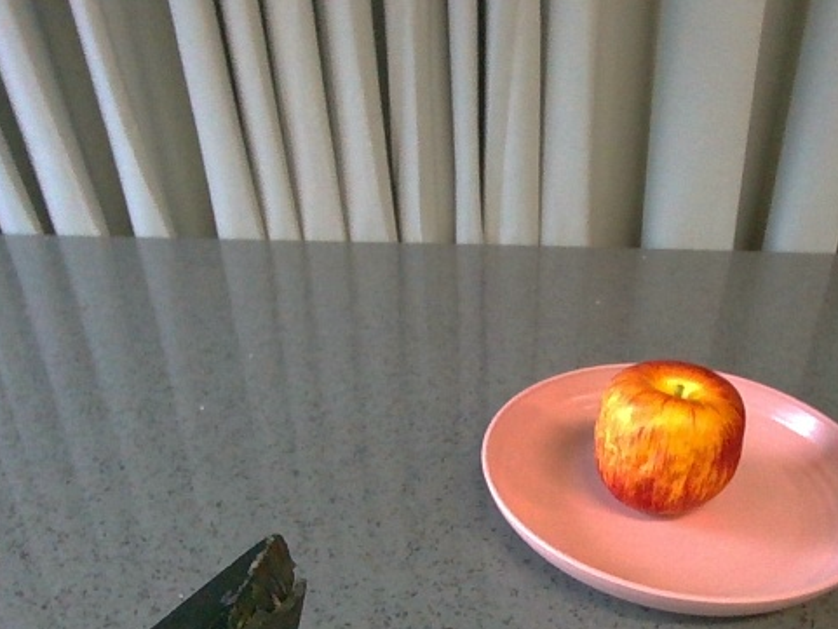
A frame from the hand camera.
(1) Which side of the image, right or left, is nearer to the apple?
Solution: right
(2) Taking max over x of the image's centre point and the plate at (790, 528), which would be picked, the object or the centre?
Solution: the object
